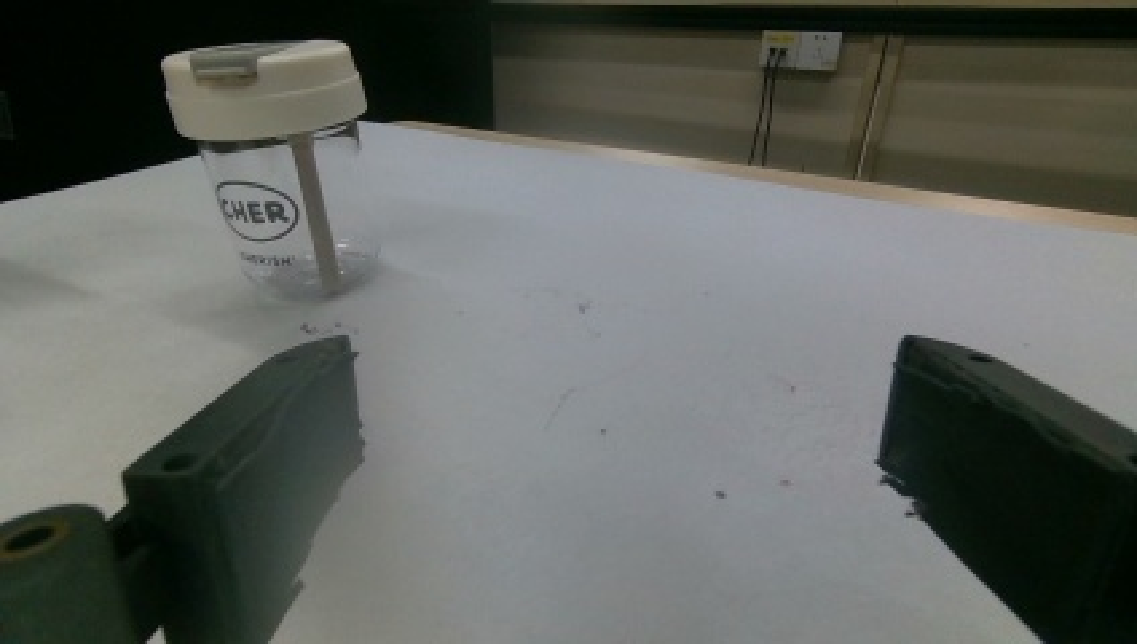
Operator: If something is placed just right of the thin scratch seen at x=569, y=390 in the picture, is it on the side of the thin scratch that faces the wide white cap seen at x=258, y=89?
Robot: no
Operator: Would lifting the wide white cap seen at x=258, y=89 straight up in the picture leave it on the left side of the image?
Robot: yes
